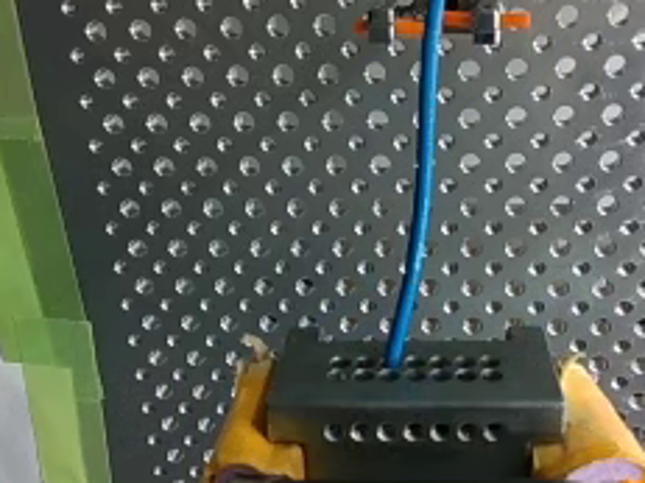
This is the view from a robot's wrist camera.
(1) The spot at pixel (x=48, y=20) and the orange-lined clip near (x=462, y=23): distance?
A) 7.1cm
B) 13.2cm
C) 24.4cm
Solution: C
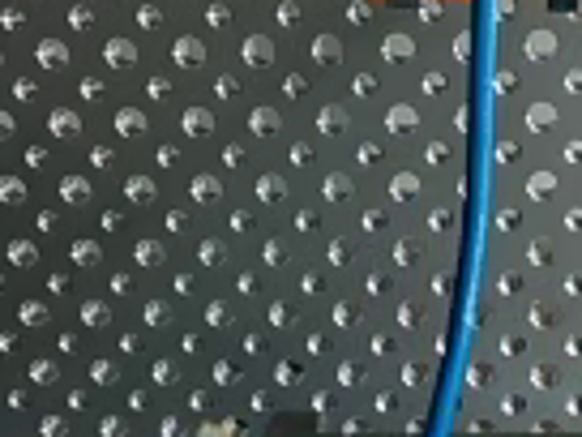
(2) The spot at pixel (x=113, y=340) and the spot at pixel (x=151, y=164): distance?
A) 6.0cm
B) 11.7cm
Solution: A
